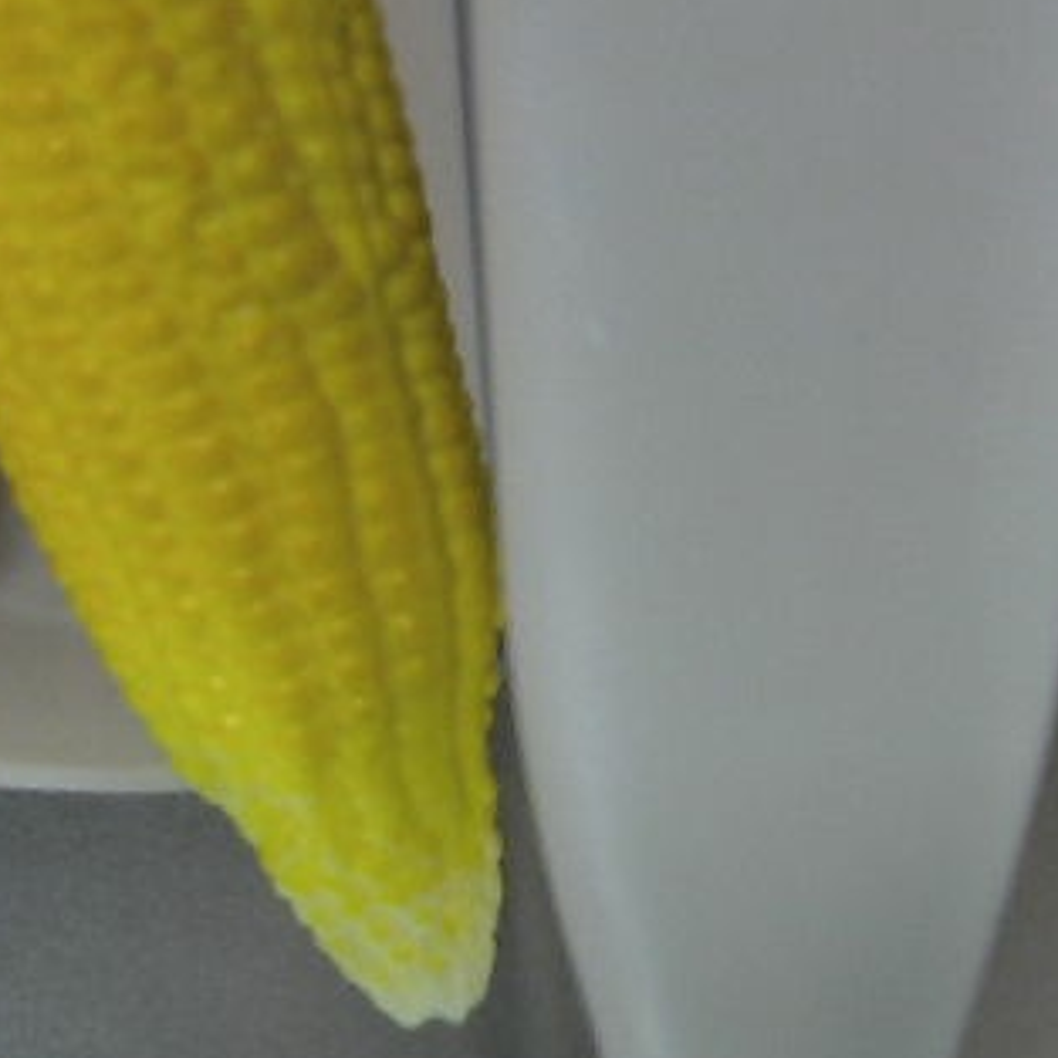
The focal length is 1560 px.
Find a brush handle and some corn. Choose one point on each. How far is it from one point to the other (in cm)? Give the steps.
Brush handle: at (809, 542), depth ≈ 9.6 cm
Corn: at (170, 407), depth ≈ 12.2 cm
Difference across the image ≈ 4.8 cm
Depth difference = 12.2 − 9.6 = 2.6 cm
Straight-line distance = √(difference across the image² + depth difference²) = √(4.8² + 2.6²) = 5.5 cm
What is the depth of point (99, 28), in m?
0.111
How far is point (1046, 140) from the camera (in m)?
0.089
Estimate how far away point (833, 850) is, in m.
0.102
